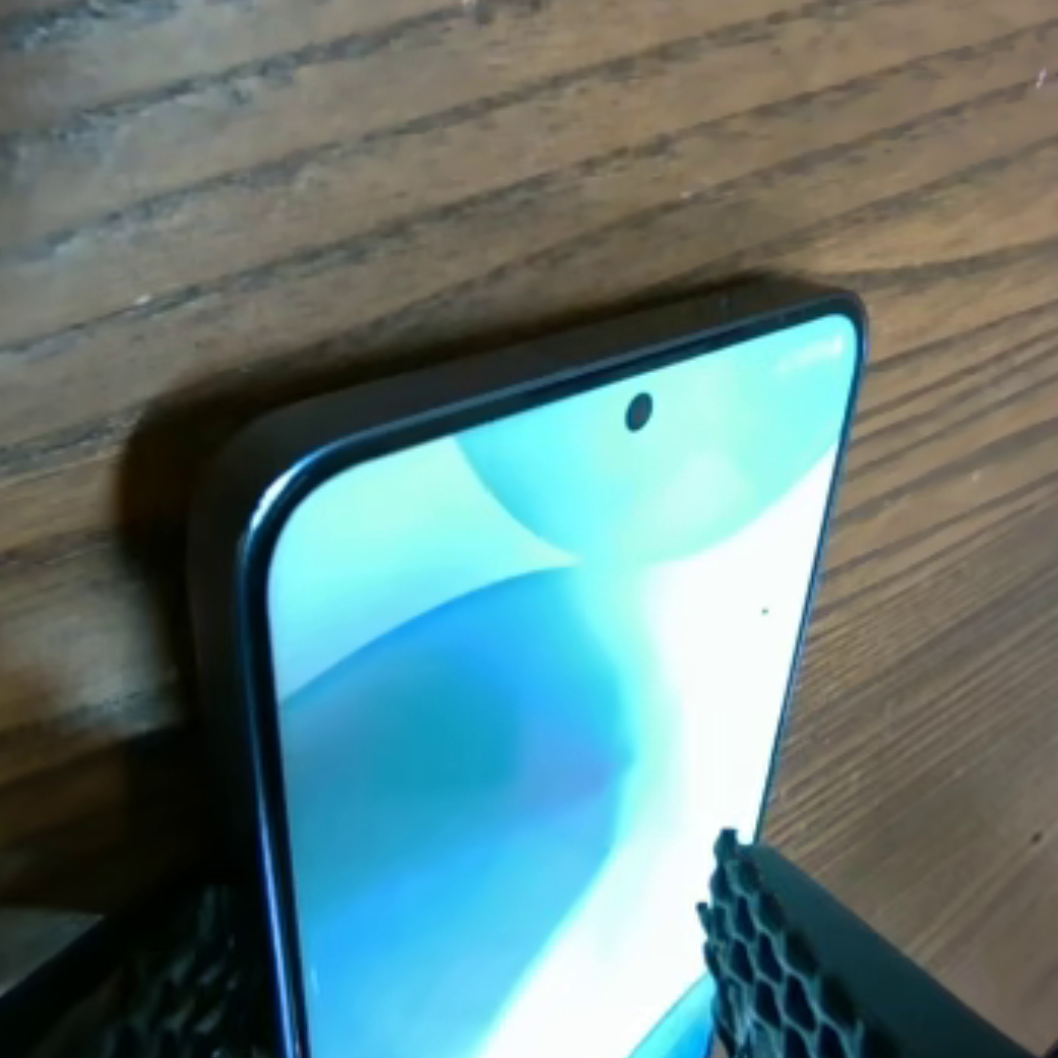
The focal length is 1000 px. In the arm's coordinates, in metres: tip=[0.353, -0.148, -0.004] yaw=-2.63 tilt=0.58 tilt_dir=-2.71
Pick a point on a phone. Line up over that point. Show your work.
Phone: pixel (504, 535)
Going straight down, the gripper lands at: (470, 869)
Error right in the picture ≈ 0.003 m
Error up in the picture ≈ 0.036 m
Picture right, in the arm's axes = (cos(yaw), sin(yaw)) = (cos(-2.63), sin(-2.63)) = (-0.872, -0.490)
Picture up, in the arm's axes = (-sin(yaw), cos(yaw)) = (0.490, -0.872)
Move = error right × picture right + error up × picture up = 0.003 × (-0.872, -0.490) + 0.036 × (0.490, -0.872) = (0.015, -0.033) m
Target = tip + move = (0.353, -0.148) + (0.015, -0.033) = (0.368, -0.181) m
Length of the move = √(0.015² + (-0.033)²) = 0.036 m
Lined up to begin with (within 0.02 m)? 0.036 ≥ 0.02, so no
